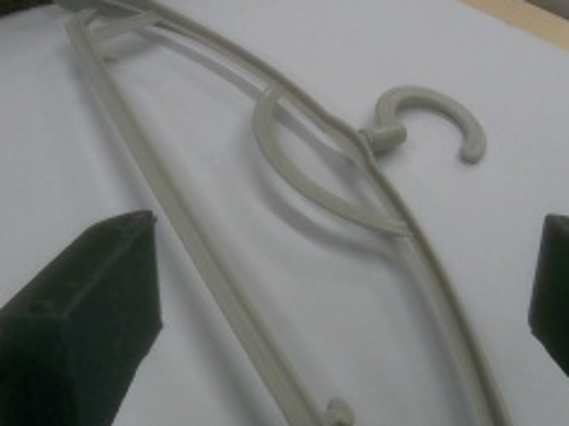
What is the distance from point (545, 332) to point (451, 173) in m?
0.196

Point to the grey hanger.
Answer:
[294,216]

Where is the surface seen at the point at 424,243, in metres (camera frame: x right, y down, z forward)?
(0.061, 0.013, 0.228)

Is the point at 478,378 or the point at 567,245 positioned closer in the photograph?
the point at 567,245

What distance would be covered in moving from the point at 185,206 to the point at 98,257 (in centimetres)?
16.8

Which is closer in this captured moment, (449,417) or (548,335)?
(548,335)

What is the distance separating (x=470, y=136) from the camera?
0.292 meters

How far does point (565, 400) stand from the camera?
20.1cm

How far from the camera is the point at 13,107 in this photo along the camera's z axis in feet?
0.939

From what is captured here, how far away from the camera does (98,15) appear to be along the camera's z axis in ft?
1.137

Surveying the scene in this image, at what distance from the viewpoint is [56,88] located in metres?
0.299

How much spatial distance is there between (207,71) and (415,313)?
0.192m

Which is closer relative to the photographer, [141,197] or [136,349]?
[136,349]

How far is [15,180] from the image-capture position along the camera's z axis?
252 millimetres

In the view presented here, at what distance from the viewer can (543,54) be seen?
368 millimetres

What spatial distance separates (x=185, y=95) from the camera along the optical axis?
30.3 cm

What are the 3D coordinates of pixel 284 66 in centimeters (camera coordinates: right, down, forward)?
(0.0, -9.2, 33.1)

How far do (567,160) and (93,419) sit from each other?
0.965ft
